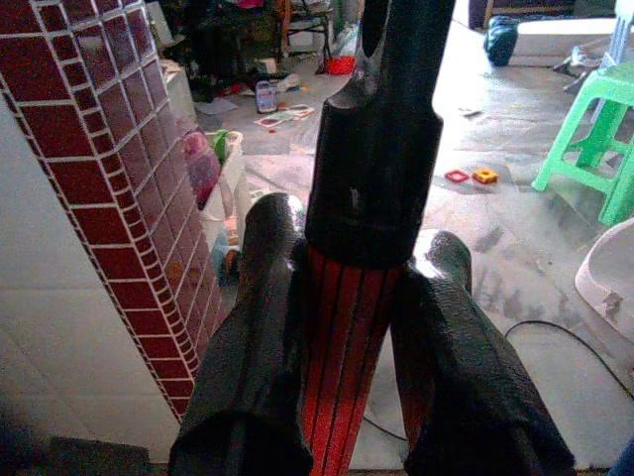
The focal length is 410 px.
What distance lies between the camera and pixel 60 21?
30.9cm

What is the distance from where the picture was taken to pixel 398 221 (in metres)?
0.069

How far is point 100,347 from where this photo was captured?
1.808 ft

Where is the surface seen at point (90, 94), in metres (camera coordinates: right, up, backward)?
(-0.195, 0.121, -0.341)

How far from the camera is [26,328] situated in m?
0.545

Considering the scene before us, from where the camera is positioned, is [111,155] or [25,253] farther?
[25,253]

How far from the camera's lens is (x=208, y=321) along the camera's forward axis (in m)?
0.617

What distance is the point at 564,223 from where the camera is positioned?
1.280m

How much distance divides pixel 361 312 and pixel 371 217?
2.1 centimetres

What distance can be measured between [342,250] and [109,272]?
44.7 centimetres

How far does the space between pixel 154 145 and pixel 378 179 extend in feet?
1.465

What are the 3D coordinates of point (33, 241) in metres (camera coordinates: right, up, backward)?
(-0.315, -0.004, -0.442)

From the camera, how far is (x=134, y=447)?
0.747 meters

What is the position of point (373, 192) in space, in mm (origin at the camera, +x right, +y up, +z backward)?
(9, 7, -66)

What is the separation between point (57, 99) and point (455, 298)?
14.79 inches

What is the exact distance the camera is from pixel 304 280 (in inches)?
3.07

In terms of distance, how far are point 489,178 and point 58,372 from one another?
1.399m

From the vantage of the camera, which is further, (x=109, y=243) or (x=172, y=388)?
(x=172, y=388)

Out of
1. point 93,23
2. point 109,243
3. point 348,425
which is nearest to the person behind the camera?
point 348,425

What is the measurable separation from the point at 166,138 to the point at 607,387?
0.997 m

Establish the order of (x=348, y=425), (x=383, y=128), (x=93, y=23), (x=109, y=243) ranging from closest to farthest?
(x=383, y=128)
(x=348, y=425)
(x=93, y=23)
(x=109, y=243)

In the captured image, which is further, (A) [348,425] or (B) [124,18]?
(B) [124,18]

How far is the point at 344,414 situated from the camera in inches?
4.15
